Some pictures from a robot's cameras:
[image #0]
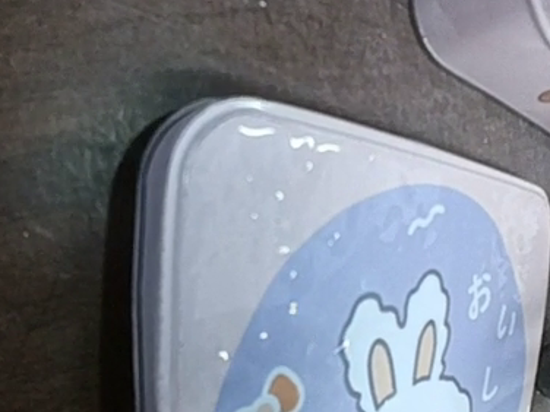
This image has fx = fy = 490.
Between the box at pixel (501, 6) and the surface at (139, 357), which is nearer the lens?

the surface at (139, 357)

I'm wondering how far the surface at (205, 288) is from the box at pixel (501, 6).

11.9 centimeters

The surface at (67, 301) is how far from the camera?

9.5 centimeters

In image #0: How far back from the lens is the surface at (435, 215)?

14.8 centimeters

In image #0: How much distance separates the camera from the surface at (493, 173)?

17.0 centimeters

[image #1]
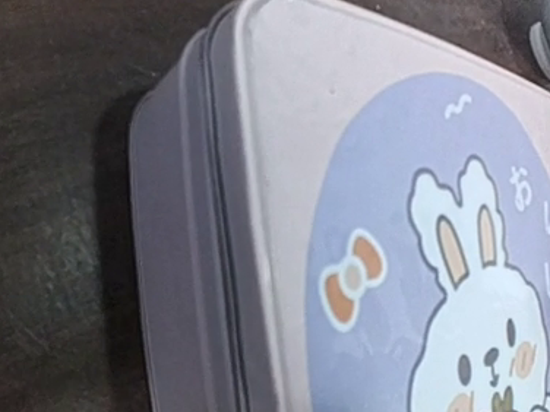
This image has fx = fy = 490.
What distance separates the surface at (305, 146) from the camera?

10.4 centimeters

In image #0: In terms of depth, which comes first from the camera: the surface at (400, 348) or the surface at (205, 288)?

the surface at (205, 288)

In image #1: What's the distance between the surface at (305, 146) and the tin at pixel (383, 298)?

3.9 centimeters

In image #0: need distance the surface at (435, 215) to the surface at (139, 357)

9.8 centimeters

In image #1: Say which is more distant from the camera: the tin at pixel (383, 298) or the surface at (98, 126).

the surface at (98, 126)

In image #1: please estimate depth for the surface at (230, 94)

10.1 centimeters

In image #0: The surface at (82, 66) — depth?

9.7 centimeters

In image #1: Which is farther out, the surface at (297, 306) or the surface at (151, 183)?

the surface at (151, 183)

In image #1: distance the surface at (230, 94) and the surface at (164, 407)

8.3 centimeters

